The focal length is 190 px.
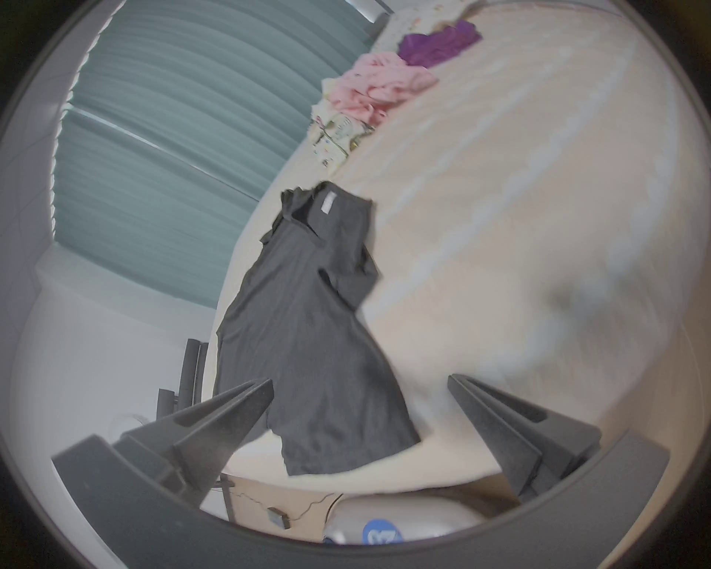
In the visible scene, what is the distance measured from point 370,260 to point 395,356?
0.263ft

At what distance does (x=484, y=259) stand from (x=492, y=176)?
0.217ft

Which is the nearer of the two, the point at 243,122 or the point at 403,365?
the point at 403,365

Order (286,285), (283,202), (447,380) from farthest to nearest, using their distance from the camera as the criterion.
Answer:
(283,202), (286,285), (447,380)

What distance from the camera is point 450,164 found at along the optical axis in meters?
0.138

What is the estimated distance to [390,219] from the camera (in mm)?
168

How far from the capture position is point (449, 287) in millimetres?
108

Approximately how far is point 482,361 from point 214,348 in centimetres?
85.0

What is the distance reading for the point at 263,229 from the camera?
0.593 metres

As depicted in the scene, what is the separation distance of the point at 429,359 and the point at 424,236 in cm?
8.6

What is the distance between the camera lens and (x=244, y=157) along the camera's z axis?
121.3cm

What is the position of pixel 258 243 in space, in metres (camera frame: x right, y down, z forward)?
(-0.307, -0.131, 0.564)

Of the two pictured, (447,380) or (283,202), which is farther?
(283,202)

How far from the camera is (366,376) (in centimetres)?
12.0

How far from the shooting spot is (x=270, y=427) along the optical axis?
17.8cm

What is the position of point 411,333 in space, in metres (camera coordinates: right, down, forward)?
(0.035, 0.031, 0.115)

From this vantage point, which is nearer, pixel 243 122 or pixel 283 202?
pixel 283 202

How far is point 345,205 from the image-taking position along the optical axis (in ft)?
0.735

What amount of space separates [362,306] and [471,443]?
0.116 m

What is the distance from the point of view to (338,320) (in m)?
0.157

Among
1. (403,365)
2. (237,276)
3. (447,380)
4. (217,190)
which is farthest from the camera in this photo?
(217,190)

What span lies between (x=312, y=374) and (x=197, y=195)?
1937 millimetres

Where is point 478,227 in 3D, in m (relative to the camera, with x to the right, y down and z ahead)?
(0.078, -0.036, 0.105)
